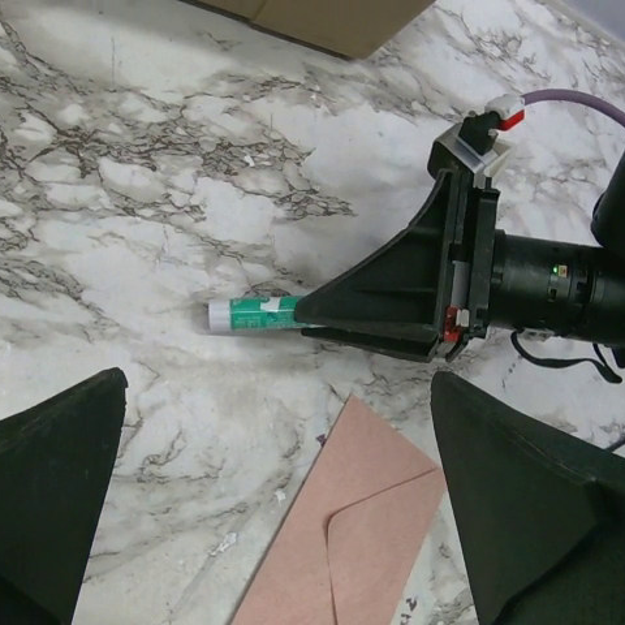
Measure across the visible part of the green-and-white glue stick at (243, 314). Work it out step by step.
Actual size ≈ 5.0 cm
Edges: (208, 316), (293, 312)
Size in pixels = √((293 - 208)² + (316 - 312)²) = 85 px
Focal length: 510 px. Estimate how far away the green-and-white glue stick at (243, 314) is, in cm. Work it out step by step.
Depth = focal length · actual size / size in pixels = 510 · 5.0 / 85 = 30.0 cm
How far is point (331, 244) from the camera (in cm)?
37.4
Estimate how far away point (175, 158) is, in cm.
32.2
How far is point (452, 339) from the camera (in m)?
0.280
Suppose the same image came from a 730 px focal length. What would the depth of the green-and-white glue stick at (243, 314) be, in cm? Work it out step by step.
Depth = focal length · actual size / size in pixels = 730 · 5.0 / 85 = 42.9 cm
